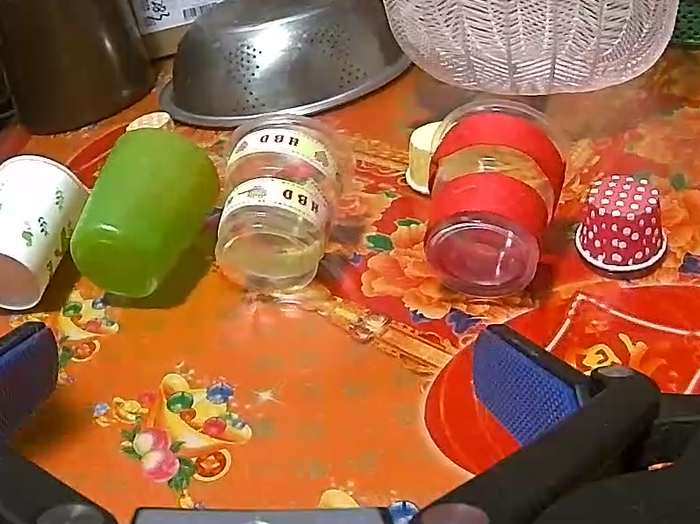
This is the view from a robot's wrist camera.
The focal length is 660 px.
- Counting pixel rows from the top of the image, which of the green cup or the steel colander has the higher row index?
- the green cup
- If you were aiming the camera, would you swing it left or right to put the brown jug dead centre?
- left
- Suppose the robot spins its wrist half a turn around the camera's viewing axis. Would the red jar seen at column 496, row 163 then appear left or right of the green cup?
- left
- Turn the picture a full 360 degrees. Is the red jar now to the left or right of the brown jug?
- right
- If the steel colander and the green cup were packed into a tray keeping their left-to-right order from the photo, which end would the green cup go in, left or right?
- left
